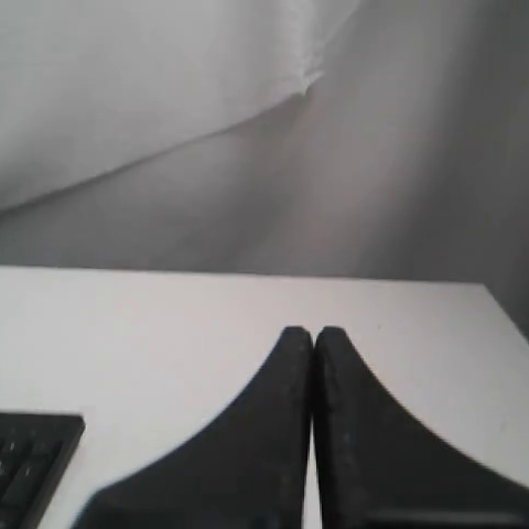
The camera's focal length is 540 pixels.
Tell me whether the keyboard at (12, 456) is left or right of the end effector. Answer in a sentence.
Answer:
The side of the gripper that the keyboard at (12, 456) is on is the left.
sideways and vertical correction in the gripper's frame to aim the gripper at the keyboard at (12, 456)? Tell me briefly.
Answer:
It's 20 cm left and 19 cm down.
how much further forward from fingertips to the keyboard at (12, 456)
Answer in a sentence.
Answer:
In the pointing direction, the distance still to close between the jaws and the keyboard at (12, 456) is 19 cm.
